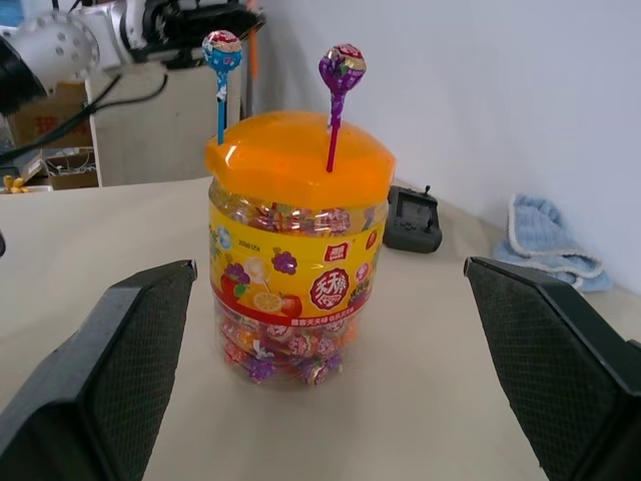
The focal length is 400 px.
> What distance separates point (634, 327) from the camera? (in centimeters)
51.1
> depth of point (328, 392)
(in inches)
14.0
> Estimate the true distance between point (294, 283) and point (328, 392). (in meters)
0.123
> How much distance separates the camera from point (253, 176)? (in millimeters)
266
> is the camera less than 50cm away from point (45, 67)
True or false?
True
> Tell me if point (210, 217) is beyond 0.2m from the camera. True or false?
True
